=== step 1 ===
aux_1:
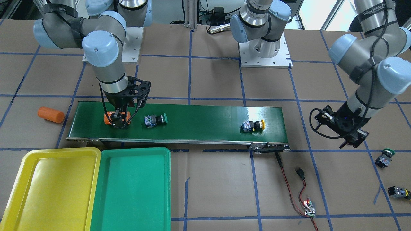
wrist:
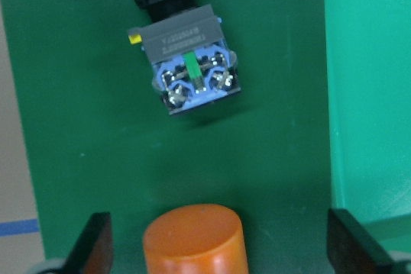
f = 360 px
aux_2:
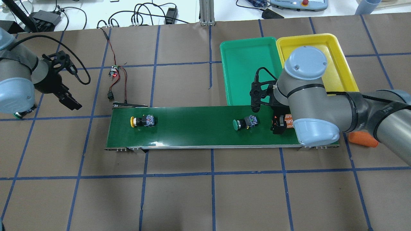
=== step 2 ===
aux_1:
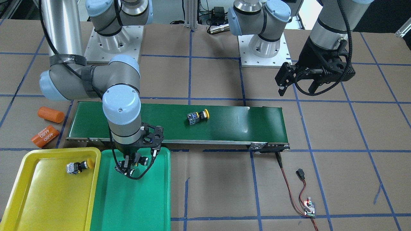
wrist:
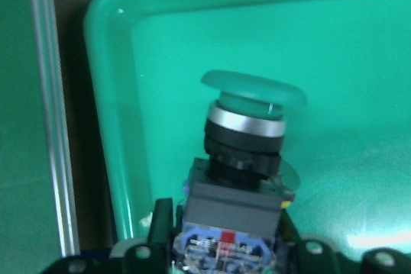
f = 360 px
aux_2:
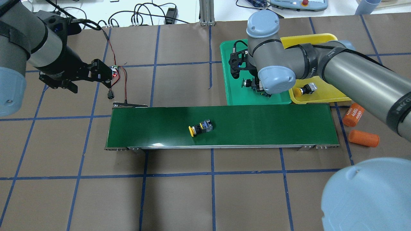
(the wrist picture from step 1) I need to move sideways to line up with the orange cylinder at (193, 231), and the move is 1.1 centimetres to the left.
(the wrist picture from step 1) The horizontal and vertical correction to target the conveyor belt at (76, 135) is 6.6 centimetres to the left and 3.5 centimetres up.
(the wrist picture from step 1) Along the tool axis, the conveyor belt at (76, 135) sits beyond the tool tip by 1.2 centimetres.
